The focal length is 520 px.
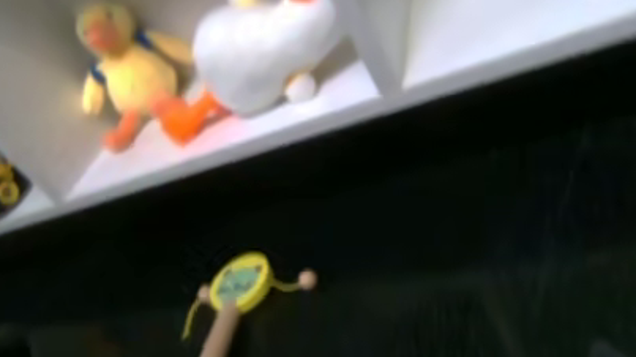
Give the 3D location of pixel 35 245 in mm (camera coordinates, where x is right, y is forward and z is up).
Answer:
(-366, 642, -87)

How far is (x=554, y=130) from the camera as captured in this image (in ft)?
1.158

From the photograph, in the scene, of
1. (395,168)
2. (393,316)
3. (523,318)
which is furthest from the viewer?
(395,168)

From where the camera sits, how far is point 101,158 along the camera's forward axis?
461 millimetres

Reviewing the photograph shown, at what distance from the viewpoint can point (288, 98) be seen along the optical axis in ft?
1.179

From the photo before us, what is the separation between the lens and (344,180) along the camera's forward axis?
42.2 cm

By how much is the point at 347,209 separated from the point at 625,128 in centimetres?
18.5

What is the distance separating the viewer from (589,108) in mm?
352

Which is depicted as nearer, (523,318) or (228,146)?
(523,318)

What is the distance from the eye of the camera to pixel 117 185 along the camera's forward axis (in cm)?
40.7

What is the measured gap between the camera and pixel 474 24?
31.7cm

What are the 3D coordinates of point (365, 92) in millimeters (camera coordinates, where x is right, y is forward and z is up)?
(28, 319, 52)

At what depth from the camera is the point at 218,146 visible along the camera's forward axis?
1.189 feet

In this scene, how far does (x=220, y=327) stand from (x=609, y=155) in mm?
261

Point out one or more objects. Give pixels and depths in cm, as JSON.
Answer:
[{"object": "rattle", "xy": [229, 297], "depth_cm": 35.7}]

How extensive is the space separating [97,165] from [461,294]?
33.5 centimetres

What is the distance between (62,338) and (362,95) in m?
0.353

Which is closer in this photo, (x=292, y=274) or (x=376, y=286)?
(x=376, y=286)
